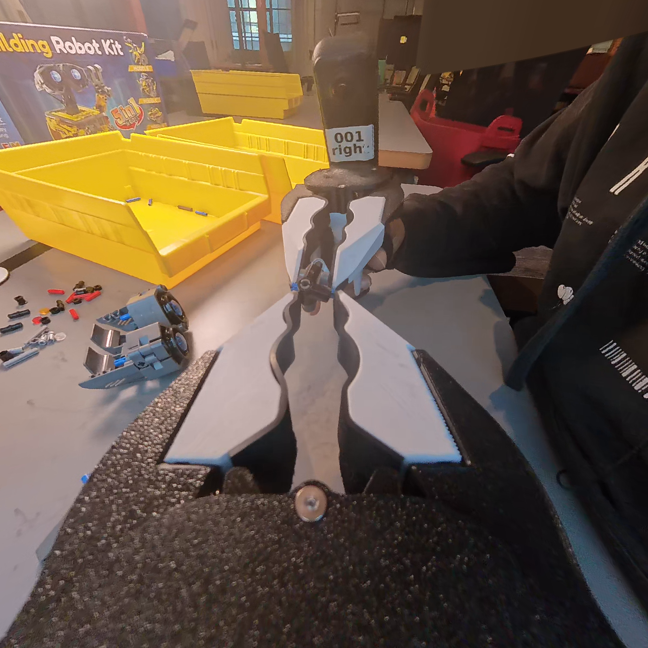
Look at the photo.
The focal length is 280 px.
The distance from the camera to the yellow bin near 135,220 is 25.5 cm.
From the camera's viewpoint, the farther of the point at 236,392 and the grey table near 91,443 is the grey table near 91,443.
The camera sees the point at 379,627 at a depth of 3.9 cm.
For the printed kit box near 73,85 versus the point at 263,306, the deeper object is the printed kit box near 73,85.
The point at 169,116 lies at roughly 83.8 cm from the camera.
The distance from the camera to the point at 283,342 is 10.0 cm.
The z-distance from the camera to the point at 430,347 is 27.7 cm.
